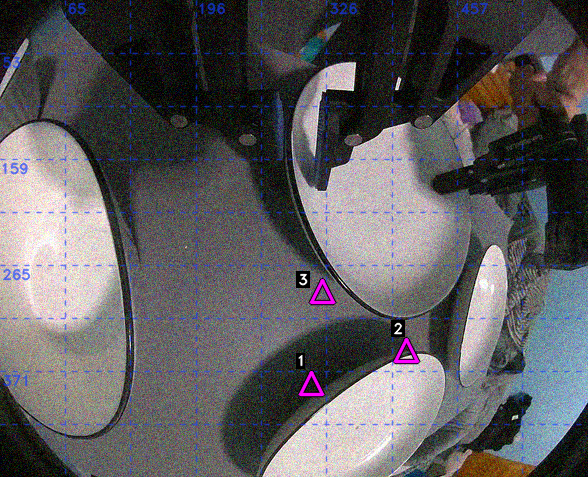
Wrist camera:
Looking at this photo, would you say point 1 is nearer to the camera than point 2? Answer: Yep
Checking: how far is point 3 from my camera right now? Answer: 0.125 m
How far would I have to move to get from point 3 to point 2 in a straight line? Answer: 0.103 m
